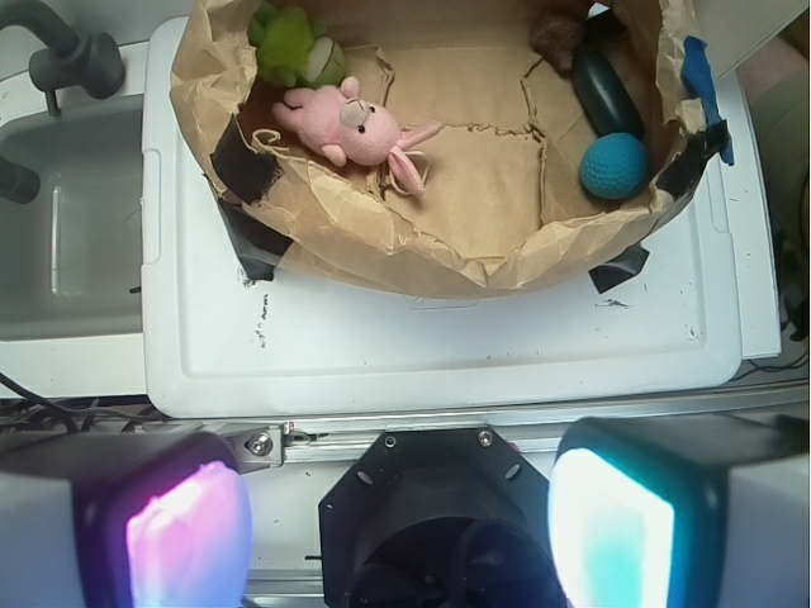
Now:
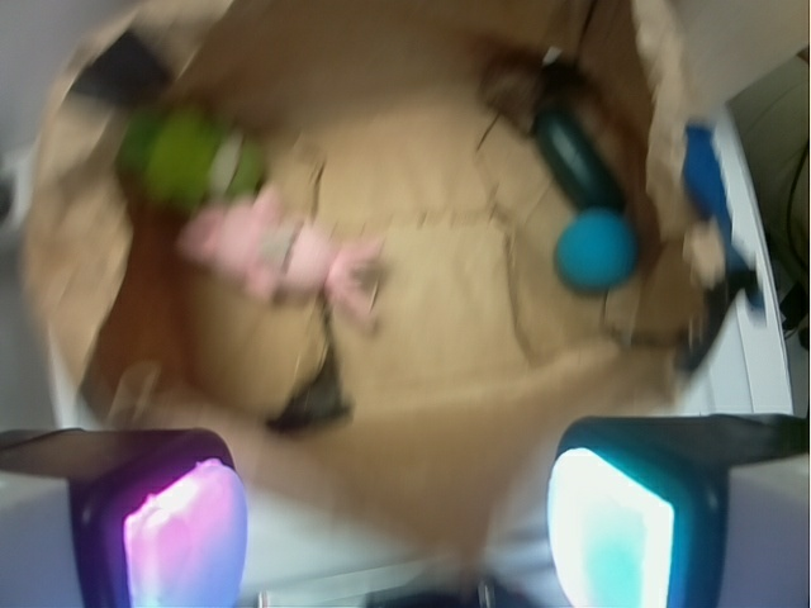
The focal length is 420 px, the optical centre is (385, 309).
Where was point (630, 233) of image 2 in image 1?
[643, 151]
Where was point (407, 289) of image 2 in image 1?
[451, 183]
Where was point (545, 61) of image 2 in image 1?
[586, 17]
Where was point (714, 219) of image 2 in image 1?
[700, 99]
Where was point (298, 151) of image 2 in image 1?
[375, 63]
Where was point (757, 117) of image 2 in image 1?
[774, 115]
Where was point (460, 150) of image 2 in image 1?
[509, 79]
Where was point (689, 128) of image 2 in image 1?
[687, 38]
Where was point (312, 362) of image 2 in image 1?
hidden
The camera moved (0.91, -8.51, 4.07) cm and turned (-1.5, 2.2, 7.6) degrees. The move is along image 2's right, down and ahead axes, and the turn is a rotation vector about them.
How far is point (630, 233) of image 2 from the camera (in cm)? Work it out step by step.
Same point in image 1: (643, 151)
Lens distortion: too large to triangulate
Depth by eye ≈ 21.1 cm
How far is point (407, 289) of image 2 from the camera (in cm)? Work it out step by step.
Same point in image 1: (451, 183)
Lens distortion: small
With the camera's turn undone = (451, 183) rotated by (1.5, -2.2, -7.6) degrees = (417, 165)
Disparity in y = 165 - 289 = -124 px
Pixels from centre = 165 - 309 = -144 px
Depth = (focal length · move down - pixels from centre · move ahead) / disparity = (420 · (-8.51) - (-144) · 4.07) / (-124) = (-3574.2 - (-586.08)) / (-124) = -2988.12 / (-124) = 24.1 cm
